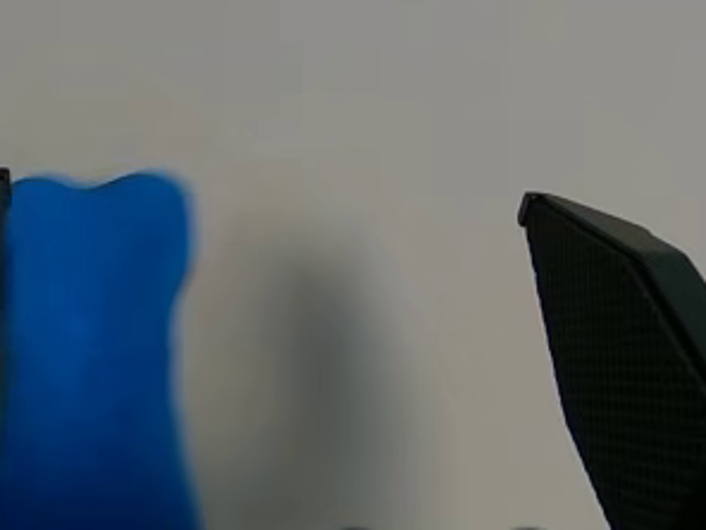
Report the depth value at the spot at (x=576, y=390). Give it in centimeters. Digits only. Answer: 12.5
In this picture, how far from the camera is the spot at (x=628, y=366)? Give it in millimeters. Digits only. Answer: 111
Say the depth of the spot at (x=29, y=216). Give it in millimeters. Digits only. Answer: 152
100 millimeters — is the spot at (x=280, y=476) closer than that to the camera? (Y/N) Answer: N
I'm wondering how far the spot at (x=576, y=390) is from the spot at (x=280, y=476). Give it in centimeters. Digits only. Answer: 6.3
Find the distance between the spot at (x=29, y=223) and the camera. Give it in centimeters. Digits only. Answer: 15.2
